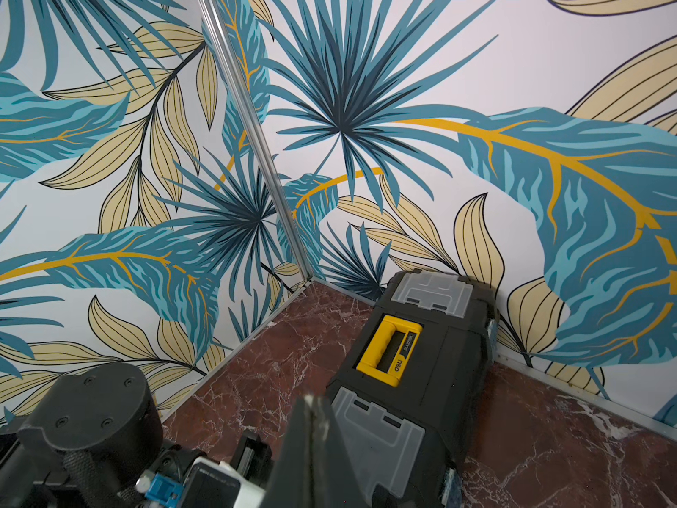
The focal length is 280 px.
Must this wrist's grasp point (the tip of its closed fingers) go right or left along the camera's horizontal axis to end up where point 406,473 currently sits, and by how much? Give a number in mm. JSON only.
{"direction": "right", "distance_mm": 89}

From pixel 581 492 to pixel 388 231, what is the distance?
0.50m

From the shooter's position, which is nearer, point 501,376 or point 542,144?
point 542,144

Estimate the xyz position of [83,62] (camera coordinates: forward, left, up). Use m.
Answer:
(0.494, 0.490, 0.344)

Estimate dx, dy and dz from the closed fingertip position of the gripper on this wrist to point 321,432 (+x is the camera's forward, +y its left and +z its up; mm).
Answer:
(-19, -5, 5)

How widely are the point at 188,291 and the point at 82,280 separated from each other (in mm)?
234

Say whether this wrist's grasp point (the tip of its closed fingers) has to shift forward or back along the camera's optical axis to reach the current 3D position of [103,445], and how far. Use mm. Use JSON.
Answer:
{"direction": "forward", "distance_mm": 63}

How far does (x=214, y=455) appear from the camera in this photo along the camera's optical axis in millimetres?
604

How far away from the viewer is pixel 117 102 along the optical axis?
1.790ft

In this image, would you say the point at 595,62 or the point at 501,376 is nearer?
the point at 595,62

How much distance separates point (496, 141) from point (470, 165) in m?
0.05

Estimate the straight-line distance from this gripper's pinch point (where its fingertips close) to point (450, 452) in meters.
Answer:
0.37

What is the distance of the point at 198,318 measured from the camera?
783 millimetres

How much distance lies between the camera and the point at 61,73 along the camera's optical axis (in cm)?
47.4

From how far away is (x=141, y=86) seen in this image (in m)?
0.57

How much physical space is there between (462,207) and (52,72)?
783 mm

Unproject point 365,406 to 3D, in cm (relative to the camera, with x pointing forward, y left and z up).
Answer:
(42.9, -3.7, -20.9)

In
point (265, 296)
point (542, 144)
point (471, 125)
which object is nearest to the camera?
point (542, 144)

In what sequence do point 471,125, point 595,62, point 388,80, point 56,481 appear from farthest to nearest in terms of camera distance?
point 388,80 → point 471,125 → point 595,62 → point 56,481

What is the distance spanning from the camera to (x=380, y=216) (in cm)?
67.7

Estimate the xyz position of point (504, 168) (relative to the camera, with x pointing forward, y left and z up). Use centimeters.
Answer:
(46.4, -25.1, 12.2)

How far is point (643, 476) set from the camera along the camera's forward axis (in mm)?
463

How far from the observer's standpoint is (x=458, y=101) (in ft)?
1.49

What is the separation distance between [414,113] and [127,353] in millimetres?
810

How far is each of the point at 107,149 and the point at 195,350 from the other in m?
0.53

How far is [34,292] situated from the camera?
508 mm

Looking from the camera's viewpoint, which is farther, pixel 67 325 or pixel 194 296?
pixel 194 296
